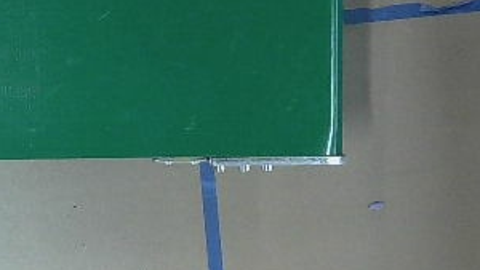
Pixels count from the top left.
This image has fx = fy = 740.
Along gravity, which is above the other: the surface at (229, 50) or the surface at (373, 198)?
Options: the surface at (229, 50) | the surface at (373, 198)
the surface at (229, 50)
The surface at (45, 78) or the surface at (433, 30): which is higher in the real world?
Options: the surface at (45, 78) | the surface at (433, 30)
the surface at (45, 78)
